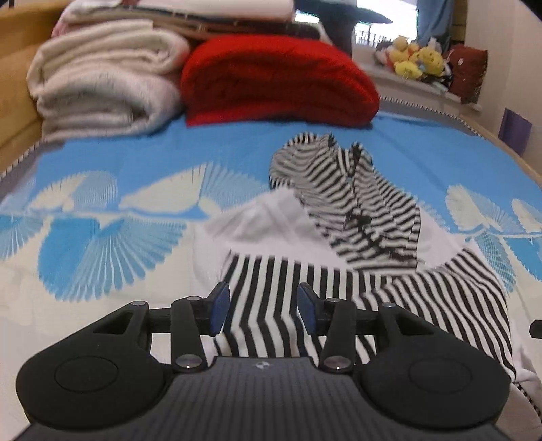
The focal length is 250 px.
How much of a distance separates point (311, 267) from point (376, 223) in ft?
0.48

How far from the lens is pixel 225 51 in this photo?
1.715ft

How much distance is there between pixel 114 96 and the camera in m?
0.55

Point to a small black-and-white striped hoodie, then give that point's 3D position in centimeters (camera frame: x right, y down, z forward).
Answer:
(339,271), at (8.9, 5.4, 29.4)

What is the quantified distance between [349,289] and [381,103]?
102.6 centimetres

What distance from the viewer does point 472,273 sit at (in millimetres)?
270

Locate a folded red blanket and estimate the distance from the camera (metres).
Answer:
(278, 81), 0.590 metres

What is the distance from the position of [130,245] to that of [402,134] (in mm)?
809

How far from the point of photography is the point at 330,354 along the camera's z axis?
2.49 inches

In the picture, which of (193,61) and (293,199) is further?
(193,61)

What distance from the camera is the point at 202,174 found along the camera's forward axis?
0.46 meters

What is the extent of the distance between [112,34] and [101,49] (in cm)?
5.7

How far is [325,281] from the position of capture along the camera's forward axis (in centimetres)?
28.6

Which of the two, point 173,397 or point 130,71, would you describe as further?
point 130,71

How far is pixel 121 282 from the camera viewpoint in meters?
0.28

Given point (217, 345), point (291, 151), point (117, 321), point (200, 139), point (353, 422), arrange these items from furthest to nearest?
point (200, 139) > point (291, 151) > point (217, 345) > point (117, 321) > point (353, 422)

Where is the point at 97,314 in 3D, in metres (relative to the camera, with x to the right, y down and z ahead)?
(-0.200, 0.104, 0.242)

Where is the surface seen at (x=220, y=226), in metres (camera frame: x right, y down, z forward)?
(-0.060, -0.001, 0.339)

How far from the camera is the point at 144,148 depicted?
56.1 cm
